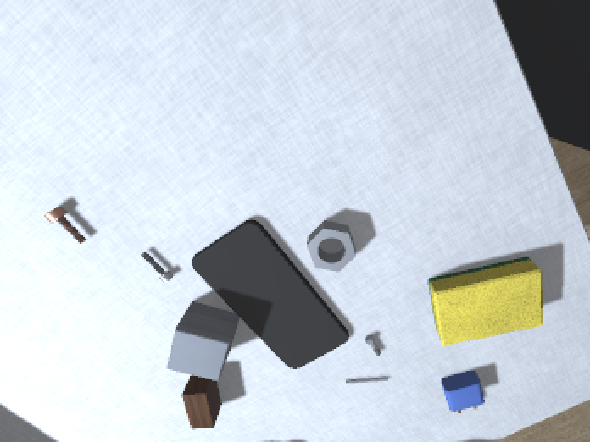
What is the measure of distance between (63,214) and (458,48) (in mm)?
345

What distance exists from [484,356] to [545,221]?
6.36 inches

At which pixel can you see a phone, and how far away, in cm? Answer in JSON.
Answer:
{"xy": [270, 295], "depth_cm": 38.2}

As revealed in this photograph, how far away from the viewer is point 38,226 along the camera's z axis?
1.278 ft

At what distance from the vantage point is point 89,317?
1.380 ft

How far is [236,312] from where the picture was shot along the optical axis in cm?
39.3

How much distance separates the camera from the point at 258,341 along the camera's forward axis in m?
0.413

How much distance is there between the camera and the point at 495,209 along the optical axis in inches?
13.30

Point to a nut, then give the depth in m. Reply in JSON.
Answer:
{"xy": [328, 258], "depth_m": 0.360}

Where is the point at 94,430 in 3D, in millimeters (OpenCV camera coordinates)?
(-228, 249, 479)

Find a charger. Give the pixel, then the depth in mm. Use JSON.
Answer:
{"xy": [463, 390], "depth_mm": 384}

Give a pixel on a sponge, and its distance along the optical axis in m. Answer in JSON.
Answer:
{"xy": [487, 300], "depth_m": 0.338}

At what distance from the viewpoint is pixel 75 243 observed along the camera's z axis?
0.392 meters

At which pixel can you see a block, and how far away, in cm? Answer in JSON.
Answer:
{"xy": [202, 402], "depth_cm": 40.5}

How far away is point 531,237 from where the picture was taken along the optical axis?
1.125ft

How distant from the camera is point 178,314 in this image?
41.0 cm

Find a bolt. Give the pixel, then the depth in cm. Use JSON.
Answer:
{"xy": [158, 268], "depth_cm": 38.5}

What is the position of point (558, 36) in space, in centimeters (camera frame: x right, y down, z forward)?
(52.5, -36.0, 76.1)
